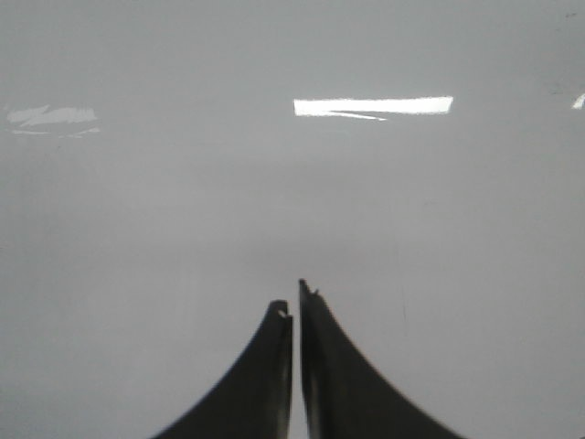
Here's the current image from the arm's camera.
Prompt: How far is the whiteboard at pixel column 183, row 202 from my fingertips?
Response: 295 millimeters

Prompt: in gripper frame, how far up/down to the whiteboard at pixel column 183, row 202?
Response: down by 62 millimeters

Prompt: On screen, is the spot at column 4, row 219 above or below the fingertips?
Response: above

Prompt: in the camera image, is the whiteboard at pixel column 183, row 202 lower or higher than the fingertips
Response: higher

